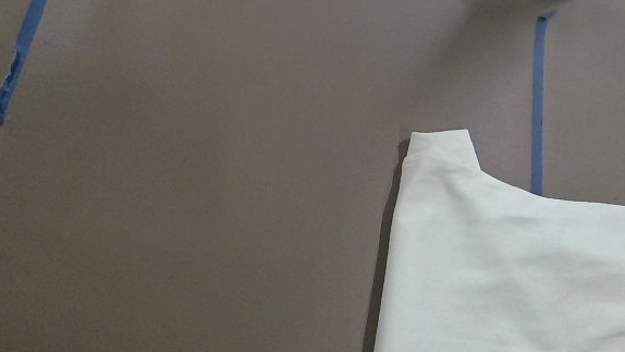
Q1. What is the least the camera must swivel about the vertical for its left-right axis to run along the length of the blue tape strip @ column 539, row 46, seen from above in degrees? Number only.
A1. 79

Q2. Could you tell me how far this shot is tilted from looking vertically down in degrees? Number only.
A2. 20

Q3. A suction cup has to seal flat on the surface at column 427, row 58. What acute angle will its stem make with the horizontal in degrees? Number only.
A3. 90

